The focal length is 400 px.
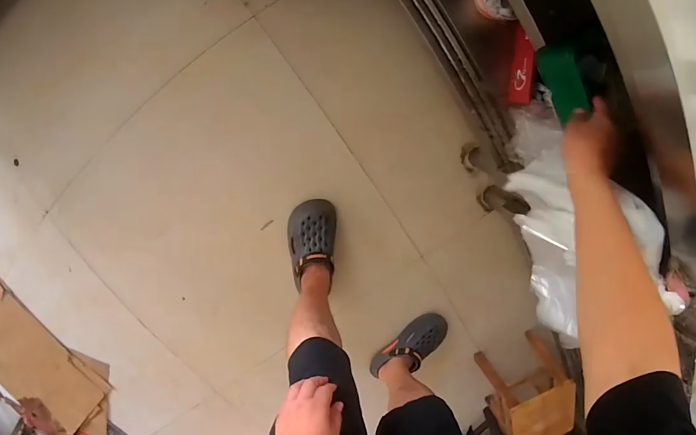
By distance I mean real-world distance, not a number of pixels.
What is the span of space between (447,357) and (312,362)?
0.678m

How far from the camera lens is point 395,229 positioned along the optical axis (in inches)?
41.70

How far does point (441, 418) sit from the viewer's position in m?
0.692

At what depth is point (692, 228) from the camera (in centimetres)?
28.2

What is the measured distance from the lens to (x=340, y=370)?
66.6 cm

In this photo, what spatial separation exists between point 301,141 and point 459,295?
0.638m

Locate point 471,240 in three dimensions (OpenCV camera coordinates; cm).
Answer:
(35.3, 6.0, 109.1)

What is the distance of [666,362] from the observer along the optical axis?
0.759ft

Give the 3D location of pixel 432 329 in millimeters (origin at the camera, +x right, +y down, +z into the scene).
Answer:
(250, 328, 1115)

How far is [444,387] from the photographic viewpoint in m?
1.229

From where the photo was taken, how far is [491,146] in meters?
0.827

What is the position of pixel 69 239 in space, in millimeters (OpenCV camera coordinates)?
(-801, 26, 926)

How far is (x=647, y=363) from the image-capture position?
24.0 centimetres

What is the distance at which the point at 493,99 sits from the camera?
2.569ft

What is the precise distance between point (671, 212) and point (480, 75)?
0.543 m

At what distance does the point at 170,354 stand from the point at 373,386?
646 millimetres
